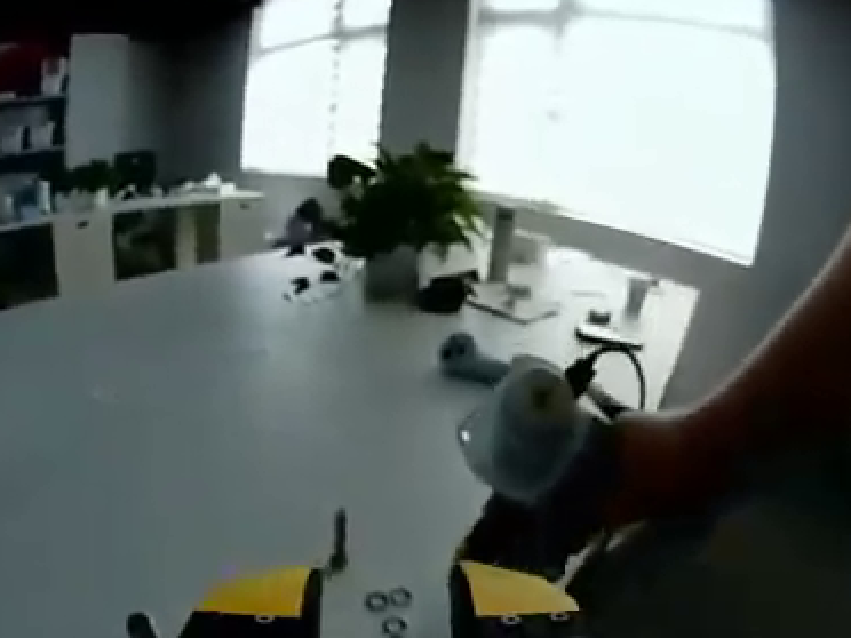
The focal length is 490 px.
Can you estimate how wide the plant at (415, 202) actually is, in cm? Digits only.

28.6

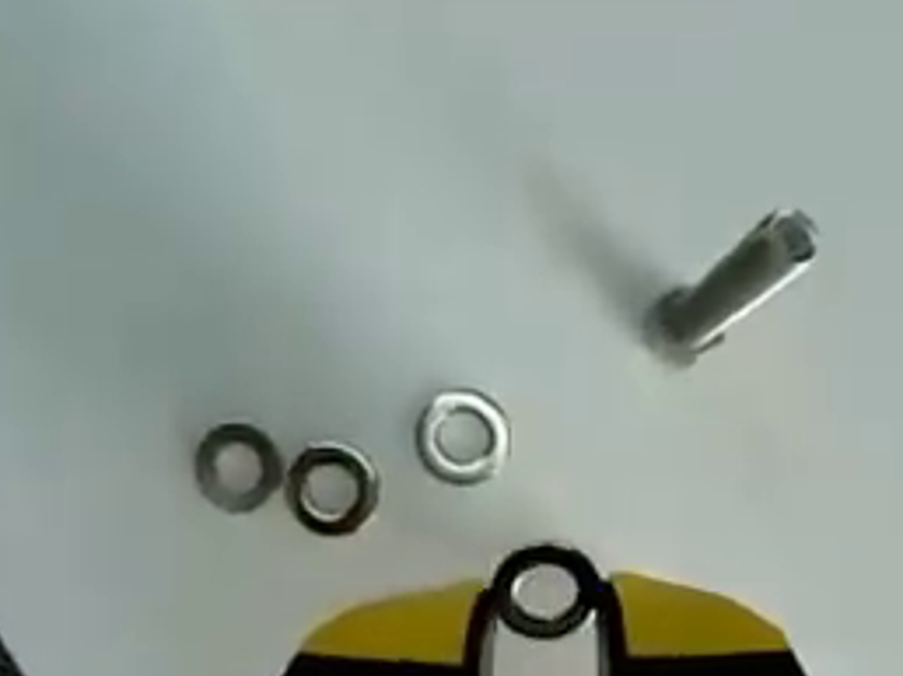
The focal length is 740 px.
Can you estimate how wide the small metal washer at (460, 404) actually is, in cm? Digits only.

1.8

